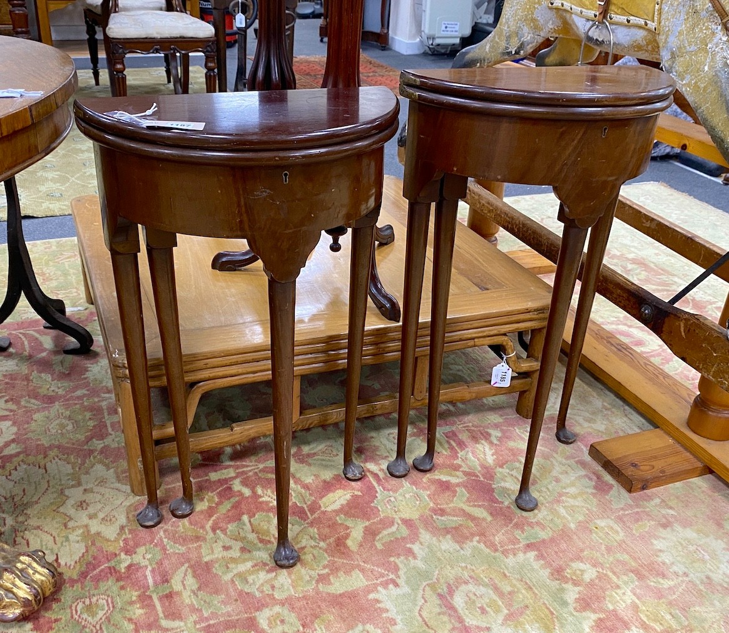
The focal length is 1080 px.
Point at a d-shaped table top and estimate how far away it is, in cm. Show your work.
Location: (249, 119)
Opposite edges: (79, 121), (396, 116)
Apparent size = √((396 − 79)² + (121 − 116)²) = 317 px
True size ≈ 49.8 cm
Distance from the camera = focal length × true size ÷ apparent size = 1080 × 49.8 ÷ 317 = 169.7 cm
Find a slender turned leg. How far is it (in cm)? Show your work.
Location: (551, 346)
Opposite edges: (520, 508), (573, 224)
Apparent size = √((573 − 520)² + (508 − 224)²) = 289 px
True size ≈ 53.7 cm
Distance from the camera = focal length × true size ÷ apparent size = 1080 × 53.7 ÷ 289 = 200.7 cm
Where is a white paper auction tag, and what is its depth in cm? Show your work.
Location: (175, 124)
Opposite edges: (142, 123), (204, 125)
Apparent size = √((204 − 142)² + (125 − 123)²) = 62 px
True size ≈ 9.2 cm
Distance from the camera = focal length × true size ÷ apparent size = 1080 × 9.2 ÷ 62 = 160.3 cm
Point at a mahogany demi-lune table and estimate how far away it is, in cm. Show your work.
Location: (238, 196)
Opposite edges: (187, 513), (260, 94)
Apparent size = √((260 − 187)² + (513 − 94)²) = 425 px
True size ≈ 66.4 cm
Distance from the camera = focal length × true size ÷ apparent size = 1080 × 66.4 ÷ 425 = 168.7 cm
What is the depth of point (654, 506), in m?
2.189
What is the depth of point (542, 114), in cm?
173.5
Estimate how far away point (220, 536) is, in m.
2.041
